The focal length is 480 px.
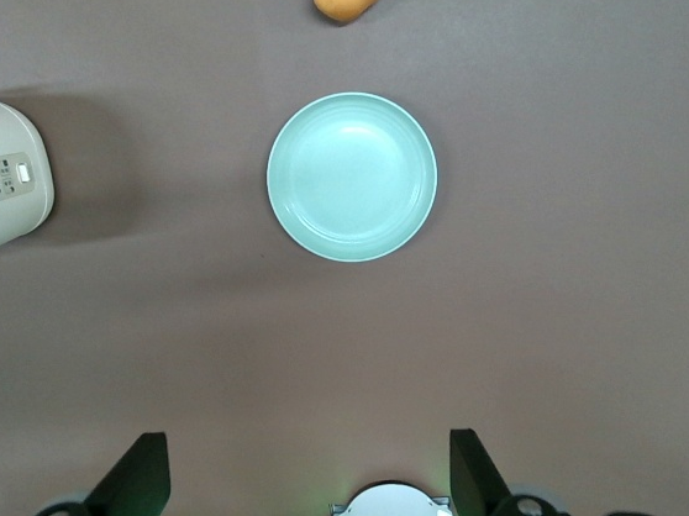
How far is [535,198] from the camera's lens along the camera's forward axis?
0.580m

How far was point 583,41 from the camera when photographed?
52.3 cm

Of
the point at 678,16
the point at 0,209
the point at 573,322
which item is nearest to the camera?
the point at 0,209

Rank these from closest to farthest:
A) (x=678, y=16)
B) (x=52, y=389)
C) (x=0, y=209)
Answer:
(x=0, y=209)
(x=678, y=16)
(x=52, y=389)

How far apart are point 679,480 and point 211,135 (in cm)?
84.1

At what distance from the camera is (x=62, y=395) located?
0.681 metres

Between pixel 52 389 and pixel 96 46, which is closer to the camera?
pixel 96 46

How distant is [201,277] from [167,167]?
145 mm

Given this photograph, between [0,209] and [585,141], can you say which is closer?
[0,209]

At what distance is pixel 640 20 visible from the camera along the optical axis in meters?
0.516

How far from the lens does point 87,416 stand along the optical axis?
0.692m

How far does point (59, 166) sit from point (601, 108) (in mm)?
646

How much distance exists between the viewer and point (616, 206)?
582mm

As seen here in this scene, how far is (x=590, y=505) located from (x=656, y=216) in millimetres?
465

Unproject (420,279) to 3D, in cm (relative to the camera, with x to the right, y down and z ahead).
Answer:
(9.8, 2.8, 61.6)

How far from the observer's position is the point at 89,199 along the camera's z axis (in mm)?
588

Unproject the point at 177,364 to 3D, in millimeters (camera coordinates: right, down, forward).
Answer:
(-234, 150, 662)

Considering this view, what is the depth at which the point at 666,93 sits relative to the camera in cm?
53.9

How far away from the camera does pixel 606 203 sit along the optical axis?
581 mm

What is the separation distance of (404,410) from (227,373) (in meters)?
0.256

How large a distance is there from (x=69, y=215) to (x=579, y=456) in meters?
0.789

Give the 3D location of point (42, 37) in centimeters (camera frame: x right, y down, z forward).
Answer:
(-33.8, -24.7, 52.9)

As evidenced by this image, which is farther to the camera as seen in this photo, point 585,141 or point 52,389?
point 52,389
